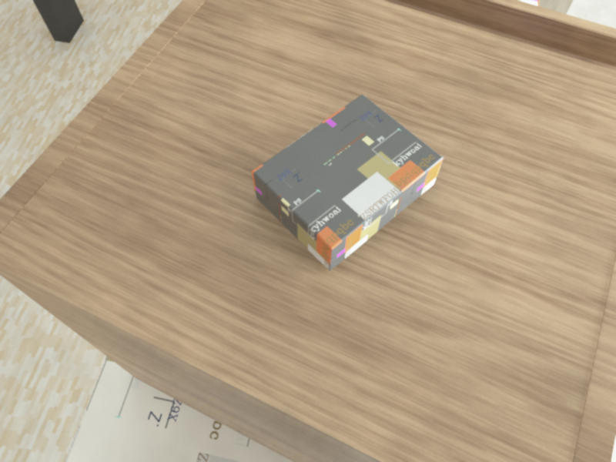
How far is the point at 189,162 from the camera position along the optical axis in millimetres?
334

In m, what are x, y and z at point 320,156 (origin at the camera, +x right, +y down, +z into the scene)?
(0.008, -0.044, 0.300)

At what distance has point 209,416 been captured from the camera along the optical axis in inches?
22.29

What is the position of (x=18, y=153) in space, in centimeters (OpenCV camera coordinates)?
(-86.1, -23.0, 150.3)

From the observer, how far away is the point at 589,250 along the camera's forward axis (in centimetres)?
30.3

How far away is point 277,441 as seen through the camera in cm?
42.6

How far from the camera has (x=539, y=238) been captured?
12.09 inches

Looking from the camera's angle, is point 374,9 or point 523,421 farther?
point 374,9

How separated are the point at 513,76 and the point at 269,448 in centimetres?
44.0

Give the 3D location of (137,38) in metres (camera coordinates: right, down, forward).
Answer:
(-0.588, -0.663, 1.742)

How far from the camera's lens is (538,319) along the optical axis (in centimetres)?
28.2

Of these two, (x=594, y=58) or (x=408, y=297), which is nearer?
(x=408, y=297)

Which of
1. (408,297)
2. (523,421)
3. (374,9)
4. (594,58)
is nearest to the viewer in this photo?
(523,421)

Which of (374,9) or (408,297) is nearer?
(408,297)

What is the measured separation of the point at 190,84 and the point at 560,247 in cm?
27.2

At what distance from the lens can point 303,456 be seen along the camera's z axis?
0.43 metres

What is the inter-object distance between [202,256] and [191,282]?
0.02m

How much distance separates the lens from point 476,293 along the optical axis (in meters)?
0.29

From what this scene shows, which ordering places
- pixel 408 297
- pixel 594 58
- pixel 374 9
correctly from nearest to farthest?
pixel 408 297 < pixel 374 9 < pixel 594 58

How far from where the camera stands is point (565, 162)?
0.34 metres

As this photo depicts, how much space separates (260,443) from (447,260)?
358 mm

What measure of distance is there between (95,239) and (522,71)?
12.62 inches

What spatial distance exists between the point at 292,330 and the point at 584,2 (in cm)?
151.3
